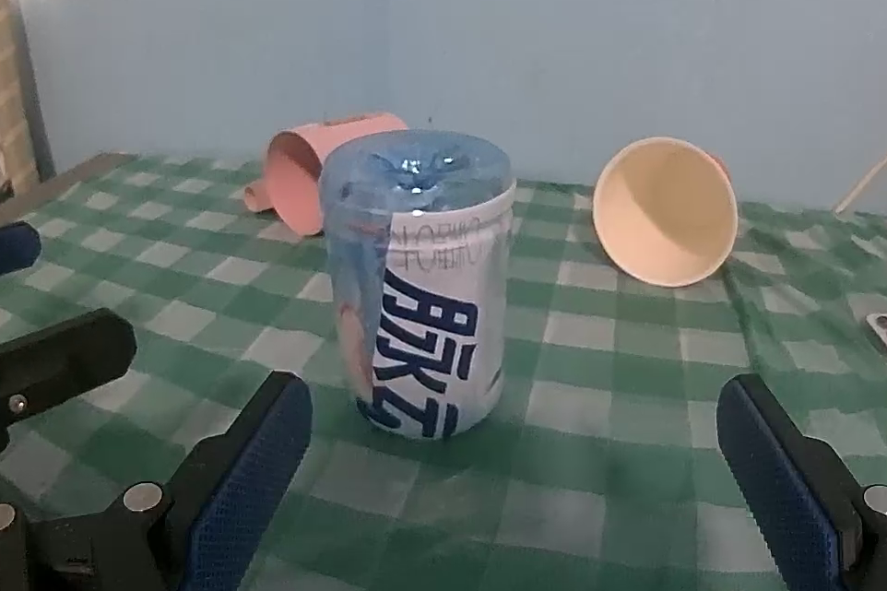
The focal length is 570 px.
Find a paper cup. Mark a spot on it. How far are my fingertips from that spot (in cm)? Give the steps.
Where the fingertips would meet: pixel (526, 394), depth ≈ 12.9 cm
Paper cup: pixel (665, 212), depth ≈ 36.9 cm
Ahead = object depth - fingertip depth = 36.9 - 12.9 = 24.0 cm
Right of the fingertips ≈ 9.4 cm
Down from the fingertips ≈ -5.3 cm
Straight-line distance = √(ahead² + right² + down²) = √(24.0² + 9.4² + (-5.3)²) = 26.3 cm
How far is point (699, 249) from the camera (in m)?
0.34
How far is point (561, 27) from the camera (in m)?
0.45
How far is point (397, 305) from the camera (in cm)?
18.5
